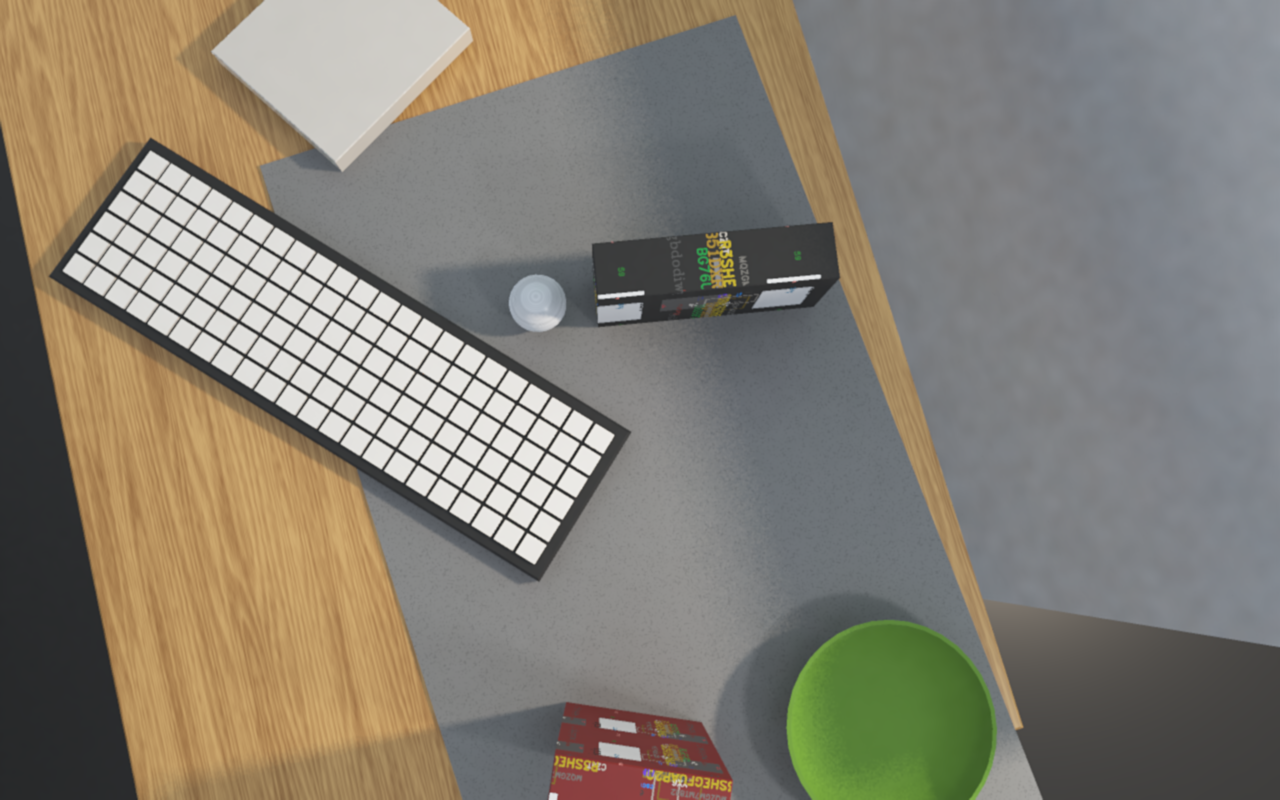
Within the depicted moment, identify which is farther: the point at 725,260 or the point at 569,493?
the point at 569,493

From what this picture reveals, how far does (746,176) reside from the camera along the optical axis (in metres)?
0.78

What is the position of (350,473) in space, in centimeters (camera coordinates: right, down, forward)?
(-21.8, 5.5, 73.8)

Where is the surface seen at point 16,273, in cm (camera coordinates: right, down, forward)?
(-103.3, -21.0, 162.5)

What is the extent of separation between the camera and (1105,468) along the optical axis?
98.0 centimetres

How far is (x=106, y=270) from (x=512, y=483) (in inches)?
13.61

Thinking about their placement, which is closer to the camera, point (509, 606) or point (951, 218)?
point (509, 606)

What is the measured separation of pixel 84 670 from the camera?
5.060ft

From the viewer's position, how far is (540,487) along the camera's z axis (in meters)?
0.72

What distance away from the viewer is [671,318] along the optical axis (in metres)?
0.75

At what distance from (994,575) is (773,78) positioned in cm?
82.9

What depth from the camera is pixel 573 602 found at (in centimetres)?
72.9

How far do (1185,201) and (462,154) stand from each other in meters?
0.56

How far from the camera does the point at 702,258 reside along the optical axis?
0.68 m

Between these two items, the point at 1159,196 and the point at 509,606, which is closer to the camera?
the point at 509,606

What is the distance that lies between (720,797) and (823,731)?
7.72 inches

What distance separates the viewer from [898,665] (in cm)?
72.7
